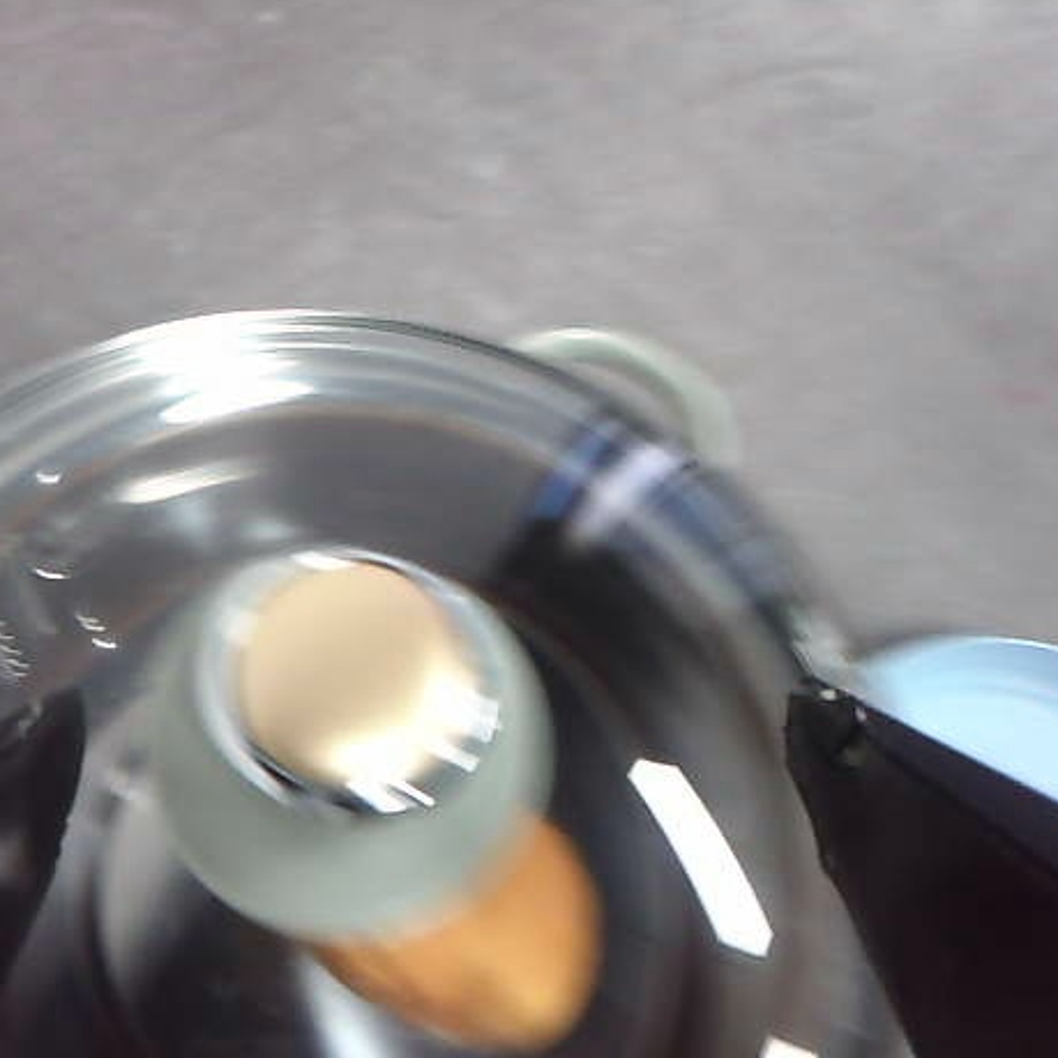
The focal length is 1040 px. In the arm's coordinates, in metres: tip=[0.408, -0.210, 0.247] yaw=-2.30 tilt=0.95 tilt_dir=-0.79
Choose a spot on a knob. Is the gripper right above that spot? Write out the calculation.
Knob: at (358, 727)
Going straight down, the gripper lands at: (411, 859)
Offset right in the image ≈ -0.011 m
Offset up in the image ≈ 0.014 m
Image right, in the arm's axes = (cos(yaw), sin(yaw)) = (cos(-2.30), sin(-2.30)) = (-0.666, -0.746)
Image up, in the arm's axes = (-sin(yaw), cos(yaw)) = (0.746, -0.666)
Move = offset right * image right + offset up * image up = -0.011 * (-0.666, -0.746) + 0.014 * (0.746, -0.666) = (0.018, -0.001) m
Goal = tip + move = (0.408, -0.210) + (0.018, -0.001) = (0.426, -0.211) m
Length of the move = sqrt(0.018^2 + (-0.001)^2) = 0.018 m
Lined up (within 0.02 m)? 0.018 < 0.02, so yes
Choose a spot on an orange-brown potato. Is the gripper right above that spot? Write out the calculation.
Orange-brown potato: at (480, 964)
Going straight down, the gripper lands at: (411, 859)
Offset right in the image ≈ 0.020 m
Offset up in the image ≈ -0.005 m
Image right, in the arm's axes = (cos(yaw), sin(yaw)) = (cos(-2.30), sin(-2.30)) = (-0.666, -0.746)
Image up, in the arm's axes = (-sin(yaw), cos(yaw)) = (0.746, -0.666)
Move = offset right * image right + offset up * image up = 0.020 * (-0.666, -0.746) + (-0.005) * (0.746, -0.666) = (-0.017, -0.012) m
Goal = tip + move = (0.408, -0.210) + (-0.017, -0.012) = (0.391, -0.222) m
Length of the move = sqrt((-0.017)^2 + (-0.012)^2) = 0.021 m
Lined up (within 0.02 m)? 0.021 >= 0.02, so no
